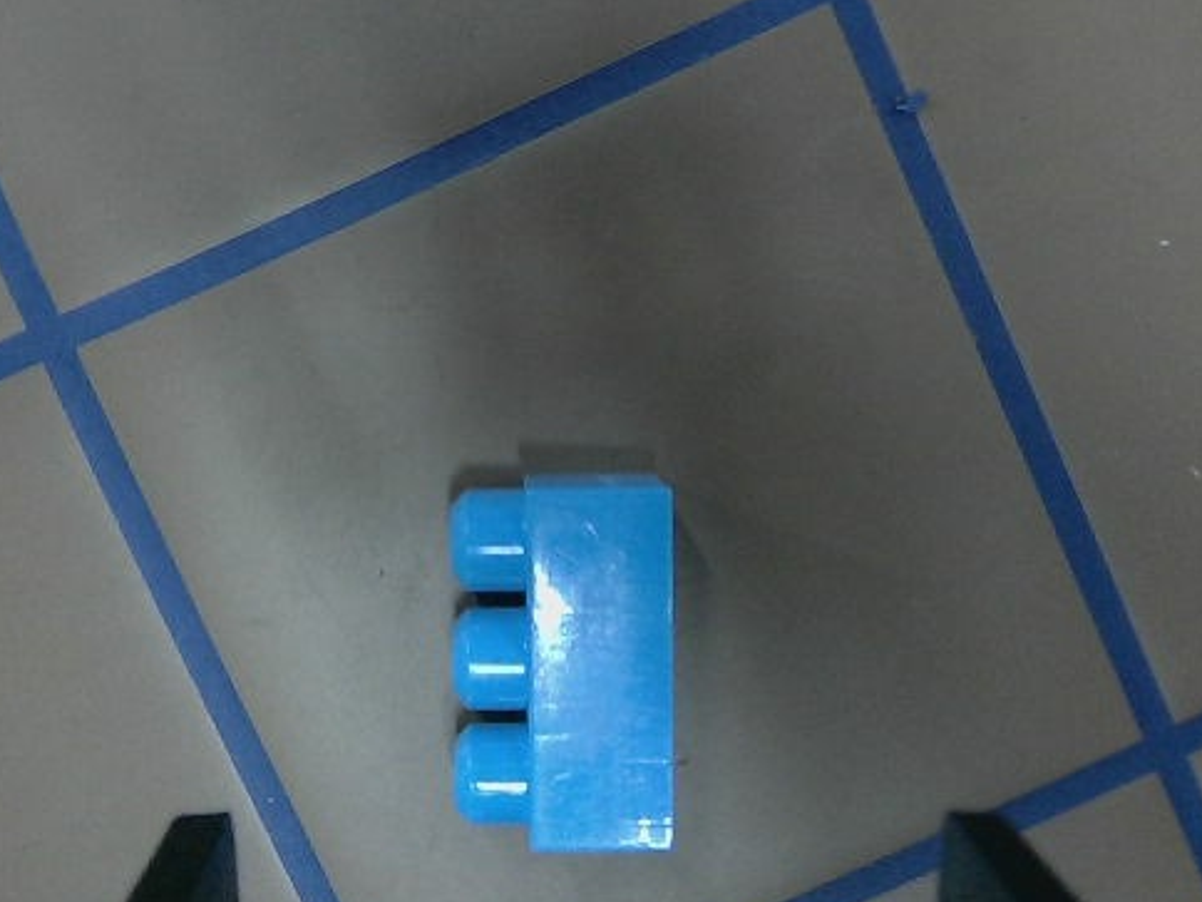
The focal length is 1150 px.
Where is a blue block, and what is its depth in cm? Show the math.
Pixel: (579, 662)
Endpoints: (560, 478), (564, 851)
Span in pixels = sqrt((564 - 560)^2 + (851 - 478)^2) = 373 px
Physical span ≈ 9.7 cm
Distance = focal length * physical span / span in pixels = 1150 * 9.7 / 373 = 29.9 cm
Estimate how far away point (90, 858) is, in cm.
32.8
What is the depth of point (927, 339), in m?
0.322
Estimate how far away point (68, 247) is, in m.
0.316
